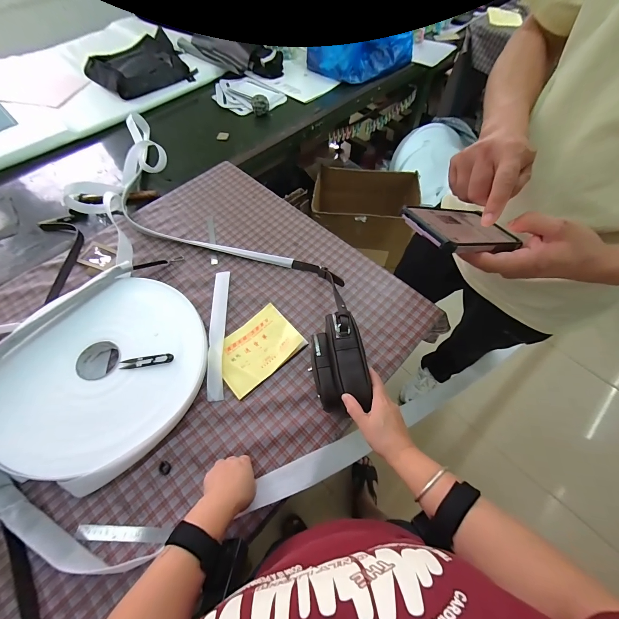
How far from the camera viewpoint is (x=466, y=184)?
375 millimetres

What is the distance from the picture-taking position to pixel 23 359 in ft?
1.844

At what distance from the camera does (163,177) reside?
0.976 metres

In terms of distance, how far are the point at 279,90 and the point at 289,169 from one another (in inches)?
20.64

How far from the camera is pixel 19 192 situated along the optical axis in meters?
0.977

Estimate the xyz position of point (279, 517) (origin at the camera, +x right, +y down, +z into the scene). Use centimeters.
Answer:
(-10.9, 75.5, 104.4)

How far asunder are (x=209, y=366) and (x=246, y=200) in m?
0.512

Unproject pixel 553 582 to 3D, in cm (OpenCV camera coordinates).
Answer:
(20.7, 23.1, 24.4)

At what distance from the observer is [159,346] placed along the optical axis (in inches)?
22.87

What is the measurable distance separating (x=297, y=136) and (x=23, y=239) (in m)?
0.979

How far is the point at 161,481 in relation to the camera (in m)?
0.490

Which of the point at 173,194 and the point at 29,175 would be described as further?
the point at 29,175

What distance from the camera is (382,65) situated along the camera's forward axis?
121.6 centimetres

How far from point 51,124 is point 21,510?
1.333 meters

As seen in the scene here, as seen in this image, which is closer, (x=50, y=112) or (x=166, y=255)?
(x=166, y=255)

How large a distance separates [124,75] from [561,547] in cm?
246.9

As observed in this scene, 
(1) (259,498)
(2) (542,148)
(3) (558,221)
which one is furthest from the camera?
(1) (259,498)

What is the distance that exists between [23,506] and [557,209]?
36.83 inches

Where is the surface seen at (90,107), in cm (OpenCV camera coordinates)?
(-87.2, -80.6, 115.0)

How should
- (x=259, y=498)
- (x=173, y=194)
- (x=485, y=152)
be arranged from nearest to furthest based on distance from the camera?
(x=485, y=152) → (x=259, y=498) → (x=173, y=194)

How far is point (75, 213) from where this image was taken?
869mm

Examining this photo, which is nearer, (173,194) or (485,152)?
(485,152)

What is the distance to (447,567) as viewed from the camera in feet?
0.648
